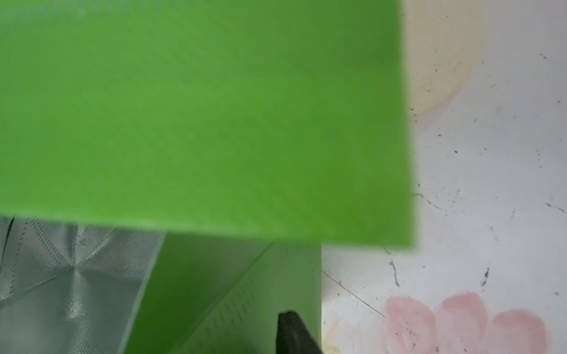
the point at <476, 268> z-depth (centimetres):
27
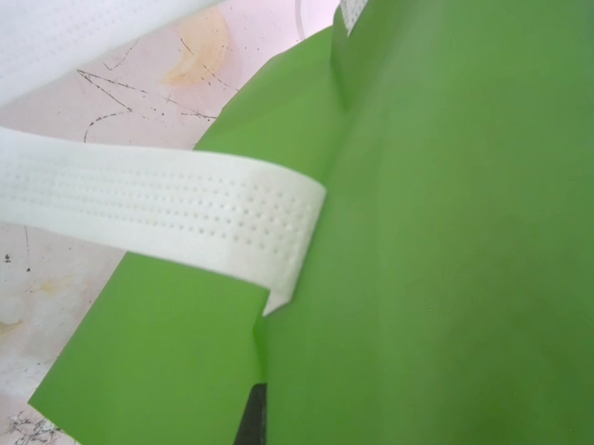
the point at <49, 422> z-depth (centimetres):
17
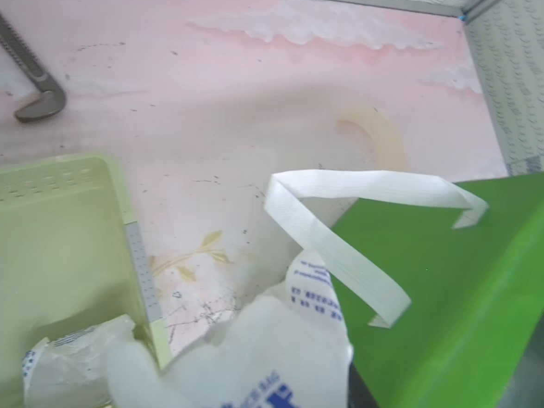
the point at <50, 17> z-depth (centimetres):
35
